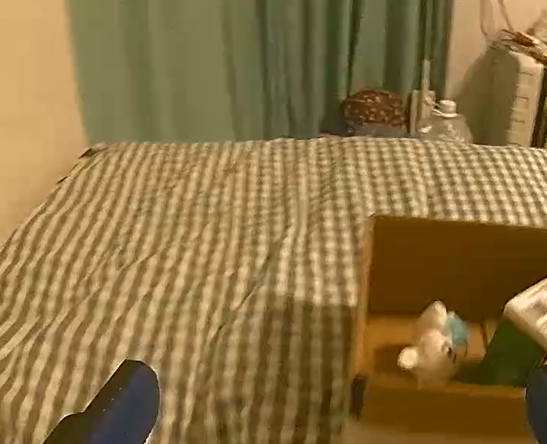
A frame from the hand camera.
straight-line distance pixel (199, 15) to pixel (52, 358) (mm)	1233
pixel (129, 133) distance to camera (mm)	1117
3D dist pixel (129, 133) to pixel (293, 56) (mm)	1434
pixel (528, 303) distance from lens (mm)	300
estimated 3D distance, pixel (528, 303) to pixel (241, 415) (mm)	238
